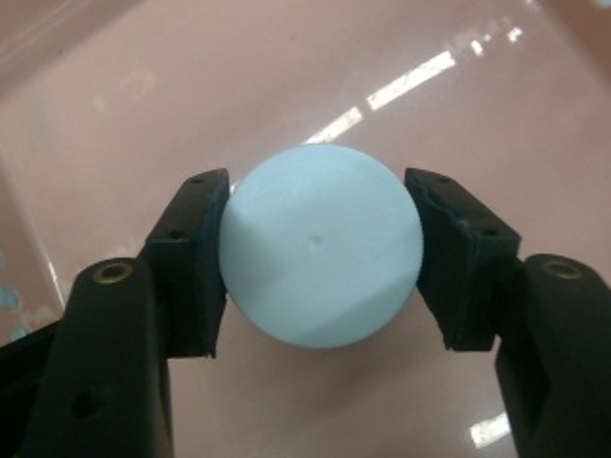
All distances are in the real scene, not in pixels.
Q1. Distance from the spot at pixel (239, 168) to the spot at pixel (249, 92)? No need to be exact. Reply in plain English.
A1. Straight-line distance, the spot at pixel (249, 92) to the spot at pixel (239, 168): 3 cm.

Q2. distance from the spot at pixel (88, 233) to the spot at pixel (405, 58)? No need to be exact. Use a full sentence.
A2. A string stretched from the spot at pixel (88, 233) to the spot at pixel (405, 58) would measure 13 cm.

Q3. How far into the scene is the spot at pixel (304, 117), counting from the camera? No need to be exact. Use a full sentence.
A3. Relative to the camera, the spot at pixel (304, 117) sits at a depth of 14 cm.

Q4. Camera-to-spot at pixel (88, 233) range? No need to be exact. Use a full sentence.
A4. From the lens, the spot at pixel (88, 233) is about 15 cm away.

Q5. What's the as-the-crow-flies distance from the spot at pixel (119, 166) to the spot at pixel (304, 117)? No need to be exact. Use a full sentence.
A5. Measured in 3D, the distance from the spot at pixel (119, 166) to the spot at pixel (304, 117) is 7 cm.

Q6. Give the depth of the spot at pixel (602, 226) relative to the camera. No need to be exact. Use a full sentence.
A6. The distance between the lens and the spot at pixel (602, 226) is 12 cm.

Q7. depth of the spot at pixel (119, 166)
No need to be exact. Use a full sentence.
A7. The camera is separated from the spot at pixel (119, 166) by 15 cm.

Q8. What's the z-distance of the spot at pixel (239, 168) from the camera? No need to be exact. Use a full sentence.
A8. The spot at pixel (239, 168) lies at roughly 14 cm from the camera.

